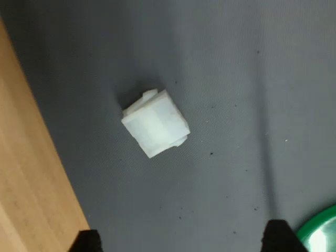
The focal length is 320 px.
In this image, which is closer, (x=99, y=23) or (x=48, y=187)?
(x=99, y=23)

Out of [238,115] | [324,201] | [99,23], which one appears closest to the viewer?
[99,23]

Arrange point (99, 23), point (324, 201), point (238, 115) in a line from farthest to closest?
point (324, 201) → point (238, 115) → point (99, 23)

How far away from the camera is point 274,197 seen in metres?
0.189

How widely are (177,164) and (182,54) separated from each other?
6.1 cm

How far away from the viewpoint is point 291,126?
16.9cm

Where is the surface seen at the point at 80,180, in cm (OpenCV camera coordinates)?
(-4.9, 3.0, 17.9)

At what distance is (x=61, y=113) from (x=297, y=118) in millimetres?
121

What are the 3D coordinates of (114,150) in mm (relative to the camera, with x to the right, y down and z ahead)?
(-29, 13, 171)

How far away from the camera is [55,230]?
194mm

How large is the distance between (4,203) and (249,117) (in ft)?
0.476

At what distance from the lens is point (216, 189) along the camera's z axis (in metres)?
0.185

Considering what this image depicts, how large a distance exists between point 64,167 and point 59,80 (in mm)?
50

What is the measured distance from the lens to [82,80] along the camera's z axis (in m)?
0.154

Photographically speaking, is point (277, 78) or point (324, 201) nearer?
point (277, 78)

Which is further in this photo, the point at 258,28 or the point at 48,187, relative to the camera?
the point at 48,187

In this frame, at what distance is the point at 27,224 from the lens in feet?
0.626

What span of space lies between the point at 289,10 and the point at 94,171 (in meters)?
0.126

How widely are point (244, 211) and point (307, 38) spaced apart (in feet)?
0.341

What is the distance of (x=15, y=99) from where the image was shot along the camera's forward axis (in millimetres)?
157

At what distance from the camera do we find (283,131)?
0.170 m

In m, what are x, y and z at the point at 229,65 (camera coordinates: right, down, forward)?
(0.029, -0.029, 0.153)

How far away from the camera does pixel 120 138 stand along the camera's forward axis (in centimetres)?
16.8
